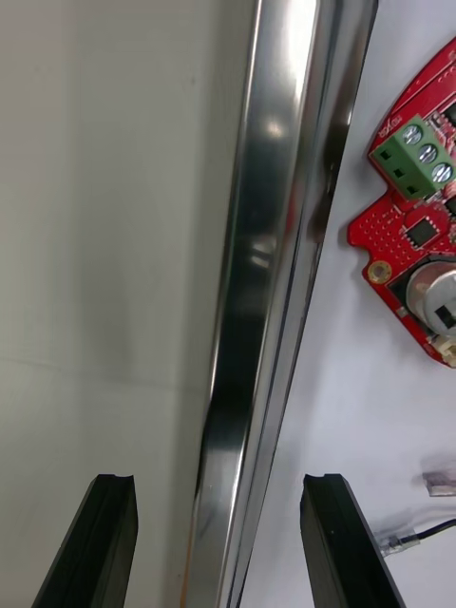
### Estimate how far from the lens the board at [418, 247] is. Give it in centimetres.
approximately 9 cm

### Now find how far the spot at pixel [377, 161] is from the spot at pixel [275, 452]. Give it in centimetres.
approximately 9 cm

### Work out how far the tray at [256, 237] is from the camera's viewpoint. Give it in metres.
approximately 0.07 m

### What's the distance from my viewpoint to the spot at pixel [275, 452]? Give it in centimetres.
approximately 13 cm

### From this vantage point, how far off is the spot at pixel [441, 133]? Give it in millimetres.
approximately 86 mm

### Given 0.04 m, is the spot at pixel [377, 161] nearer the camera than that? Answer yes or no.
no

